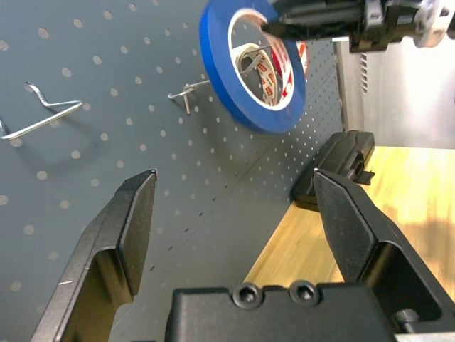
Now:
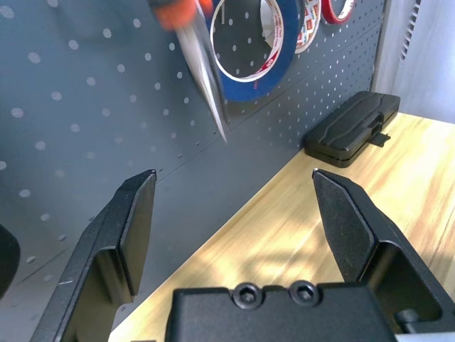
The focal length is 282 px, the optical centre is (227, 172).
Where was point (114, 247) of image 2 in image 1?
on the gripper
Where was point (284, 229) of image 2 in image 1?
hidden
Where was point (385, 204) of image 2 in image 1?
hidden
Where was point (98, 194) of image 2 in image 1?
hidden
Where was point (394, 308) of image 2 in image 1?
on the gripper
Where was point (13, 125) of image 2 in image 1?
out of view
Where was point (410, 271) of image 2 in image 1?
on the gripper
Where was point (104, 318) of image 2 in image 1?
on the gripper
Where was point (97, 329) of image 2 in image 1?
on the gripper
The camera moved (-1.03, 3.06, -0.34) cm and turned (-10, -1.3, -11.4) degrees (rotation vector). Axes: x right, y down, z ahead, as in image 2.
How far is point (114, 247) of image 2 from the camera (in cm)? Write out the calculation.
In image 1: it moves with the camera, so can't triangulate
Depth ~ 7.9 cm
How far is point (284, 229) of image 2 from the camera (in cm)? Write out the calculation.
In image 1: hidden, so can't triangulate
Depth ~ 38.1 cm
